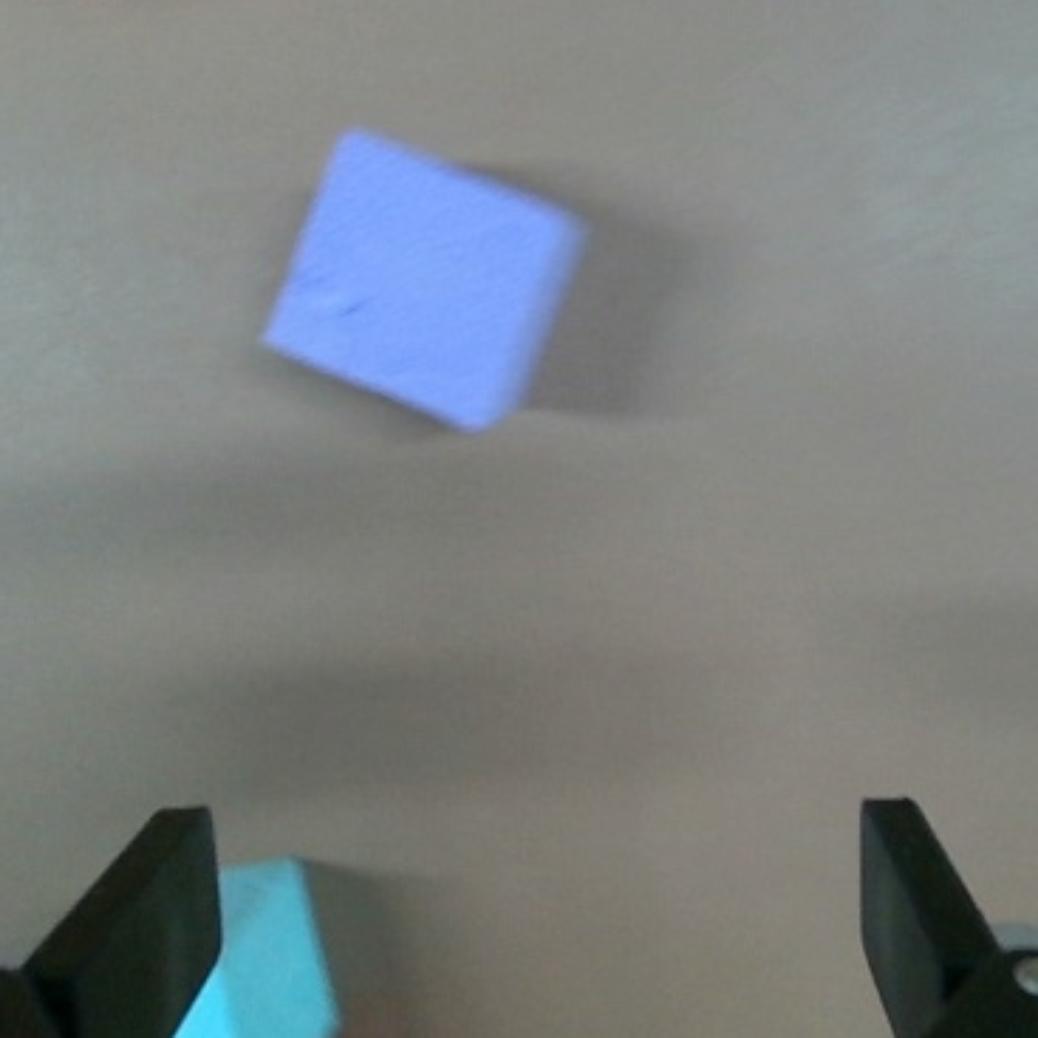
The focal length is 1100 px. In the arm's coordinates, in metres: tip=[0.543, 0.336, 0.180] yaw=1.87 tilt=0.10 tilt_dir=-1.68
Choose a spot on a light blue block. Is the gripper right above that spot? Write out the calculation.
Light blue block: at (258, 1028)
Going straight down, the gripper lands at: (626, 562)
Gap right in the image ≈ -0.103 m
Gap up in the image ≈ -0.124 m
Image right, in the arm's axes = (cos(yaw), sin(yaw)) = (cos(1.87), sin(1.87)) = (-0.295, 0.956)
Image up, in the arm's axes = (-sin(yaw), cos(yaw)) = (-0.956, -0.295)
Move = gap right × image right + gap up × image up = -0.103 × (-0.295, 0.956) + (-0.124) × (-0.956, -0.295) = (0.149, -0.062) m
Target = tip + move = (0.543, 0.336) + (0.149, -0.062) = (0.692, 0.274) m
Length of the move = √(0.149² + (-0.062)²) = 0.161 m
Lined up (within 0.02 m)? 0.161 ≥ 0.02, so no
